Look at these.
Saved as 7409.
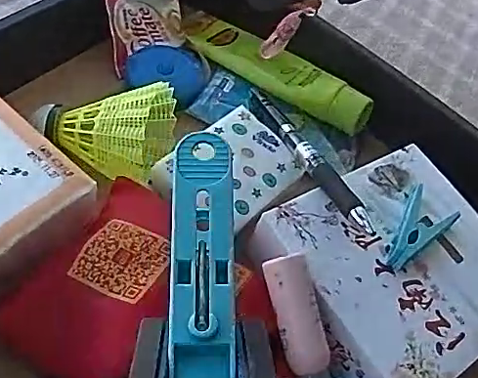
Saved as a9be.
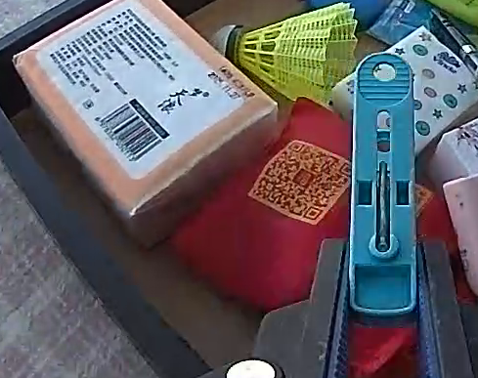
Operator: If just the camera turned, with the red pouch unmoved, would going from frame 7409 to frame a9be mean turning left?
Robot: Yes
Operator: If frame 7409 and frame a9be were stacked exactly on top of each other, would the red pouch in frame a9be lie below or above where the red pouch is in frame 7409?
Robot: Above
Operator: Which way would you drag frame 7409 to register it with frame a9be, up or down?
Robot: Up
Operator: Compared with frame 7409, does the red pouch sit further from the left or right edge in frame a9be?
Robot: Left
